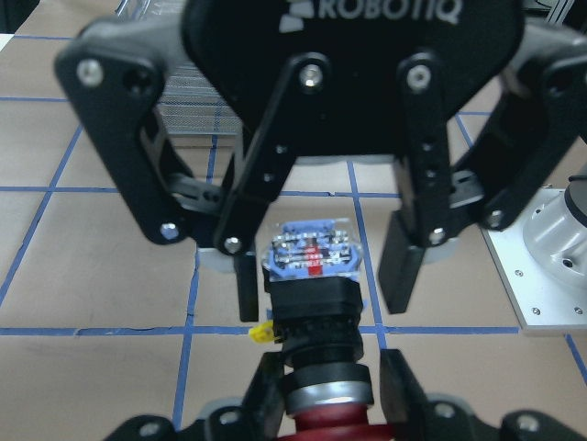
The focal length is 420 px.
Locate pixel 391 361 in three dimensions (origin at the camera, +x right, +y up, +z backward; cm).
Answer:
(3.2, -4.9, -14.6)

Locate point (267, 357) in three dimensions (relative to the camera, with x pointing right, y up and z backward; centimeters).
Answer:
(-1.1, -4.9, -15.0)

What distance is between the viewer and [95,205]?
641 millimetres

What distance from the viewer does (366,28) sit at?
99 mm

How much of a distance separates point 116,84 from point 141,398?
17.76 inches

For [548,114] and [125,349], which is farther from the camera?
[125,349]

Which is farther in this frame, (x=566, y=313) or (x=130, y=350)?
(x=566, y=313)

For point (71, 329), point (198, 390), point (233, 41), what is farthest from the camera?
point (71, 329)

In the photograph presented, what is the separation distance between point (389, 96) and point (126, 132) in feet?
0.223

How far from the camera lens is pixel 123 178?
0.115 m

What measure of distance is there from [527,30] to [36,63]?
1003 millimetres

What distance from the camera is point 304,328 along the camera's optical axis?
160 mm

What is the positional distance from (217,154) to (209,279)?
254mm

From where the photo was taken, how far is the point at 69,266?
56.8 cm

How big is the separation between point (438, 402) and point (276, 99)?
9.1cm

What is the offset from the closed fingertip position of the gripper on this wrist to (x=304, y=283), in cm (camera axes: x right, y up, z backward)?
(-0.9, 3.4, -0.5)

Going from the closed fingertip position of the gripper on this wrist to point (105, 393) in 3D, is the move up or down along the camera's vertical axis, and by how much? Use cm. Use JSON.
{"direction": "down", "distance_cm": 13.3}

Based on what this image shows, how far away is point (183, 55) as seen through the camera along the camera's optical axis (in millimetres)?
106

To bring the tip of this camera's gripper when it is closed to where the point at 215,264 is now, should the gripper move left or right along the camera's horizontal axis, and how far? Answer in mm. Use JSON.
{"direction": "left", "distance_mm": 39}

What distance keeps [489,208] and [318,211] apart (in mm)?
530

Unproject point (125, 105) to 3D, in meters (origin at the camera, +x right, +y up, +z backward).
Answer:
(-0.042, 0.028, -0.103)

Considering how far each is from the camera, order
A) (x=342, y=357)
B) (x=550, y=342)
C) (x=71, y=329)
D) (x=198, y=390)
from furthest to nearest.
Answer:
(x=550, y=342)
(x=71, y=329)
(x=198, y=390)
(x=342, y=357)

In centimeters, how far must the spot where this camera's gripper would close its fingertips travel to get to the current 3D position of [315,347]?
1.4

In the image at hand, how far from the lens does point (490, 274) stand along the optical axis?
612 mm

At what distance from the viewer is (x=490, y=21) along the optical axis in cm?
10.2

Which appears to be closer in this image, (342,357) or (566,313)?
(342,357)

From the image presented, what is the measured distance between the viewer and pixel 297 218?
657 mm
